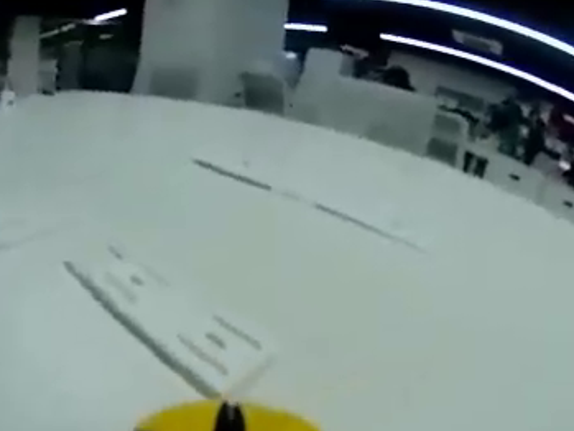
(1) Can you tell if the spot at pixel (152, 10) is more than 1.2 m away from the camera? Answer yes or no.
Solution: Yes.
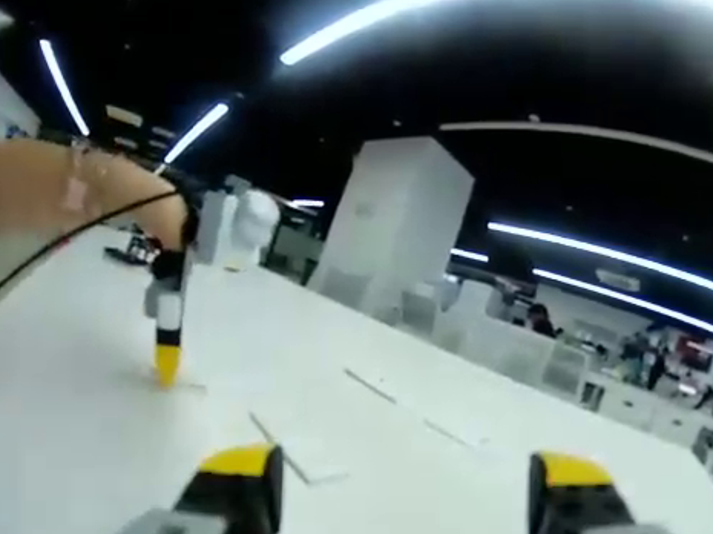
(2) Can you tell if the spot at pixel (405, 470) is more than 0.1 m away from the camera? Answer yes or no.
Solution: Yes.
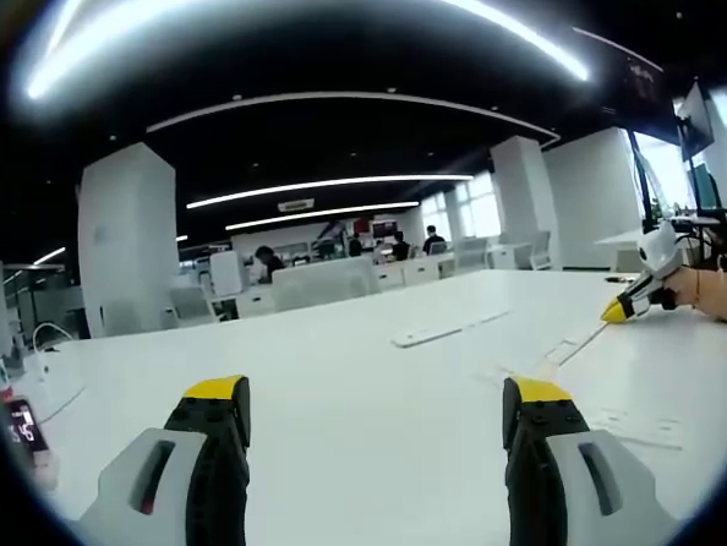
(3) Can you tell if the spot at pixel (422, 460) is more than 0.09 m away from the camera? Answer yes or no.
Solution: Yes.
